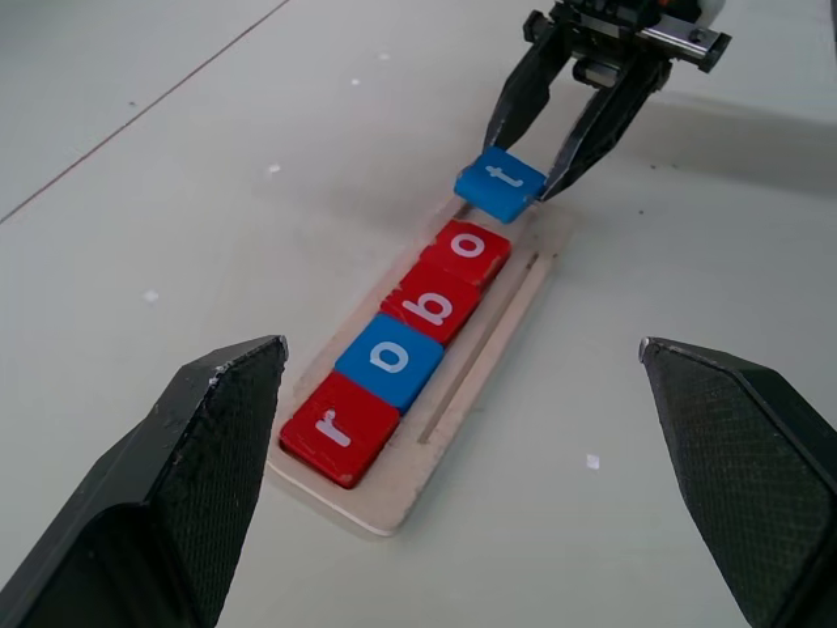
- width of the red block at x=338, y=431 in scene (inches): 1.3
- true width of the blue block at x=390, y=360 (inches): 1.3
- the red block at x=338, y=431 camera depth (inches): 7.2
